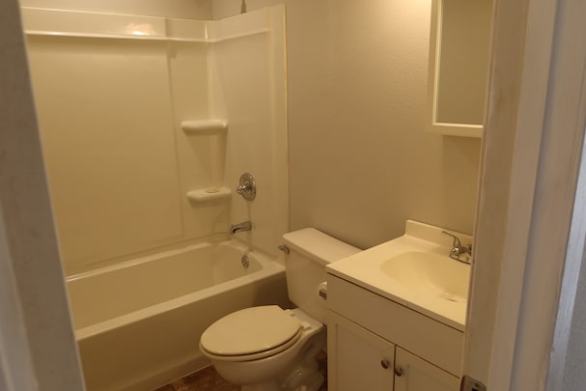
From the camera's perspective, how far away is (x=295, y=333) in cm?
184

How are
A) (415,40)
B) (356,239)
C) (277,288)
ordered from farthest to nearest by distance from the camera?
(277,288) > (356,239) > (415,40)

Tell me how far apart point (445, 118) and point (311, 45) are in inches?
31.5

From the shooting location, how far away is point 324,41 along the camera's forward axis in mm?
1940

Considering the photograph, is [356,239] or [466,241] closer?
[466,241]

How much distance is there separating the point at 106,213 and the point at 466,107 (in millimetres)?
1996

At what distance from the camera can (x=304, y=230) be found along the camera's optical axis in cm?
217

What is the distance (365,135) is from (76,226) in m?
1.66

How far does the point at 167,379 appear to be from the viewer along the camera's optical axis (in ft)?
7.13

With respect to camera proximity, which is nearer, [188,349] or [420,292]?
[420,292]

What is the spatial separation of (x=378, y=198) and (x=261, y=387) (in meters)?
0.96

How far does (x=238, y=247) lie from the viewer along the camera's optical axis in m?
2.78

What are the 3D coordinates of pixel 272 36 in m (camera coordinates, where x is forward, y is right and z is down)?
(2.22, -0.10, -0.81)

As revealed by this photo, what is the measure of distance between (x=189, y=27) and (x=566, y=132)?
8.07 feet

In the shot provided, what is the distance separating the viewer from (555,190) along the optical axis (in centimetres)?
55

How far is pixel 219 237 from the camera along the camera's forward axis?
2.93m

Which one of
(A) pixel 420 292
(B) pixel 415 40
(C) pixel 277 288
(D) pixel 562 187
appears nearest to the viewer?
(D) pixel 562 187

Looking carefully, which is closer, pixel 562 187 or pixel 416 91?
pixel 562 187

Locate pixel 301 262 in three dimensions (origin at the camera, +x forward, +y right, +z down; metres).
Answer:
(2.00, 0.04, 0.31)

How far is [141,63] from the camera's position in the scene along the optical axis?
247 centimetres

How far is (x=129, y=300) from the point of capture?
2580 mm

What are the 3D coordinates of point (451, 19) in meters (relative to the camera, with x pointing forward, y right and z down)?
(1.42, 0.51, -0.57)

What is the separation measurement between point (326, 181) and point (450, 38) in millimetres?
871
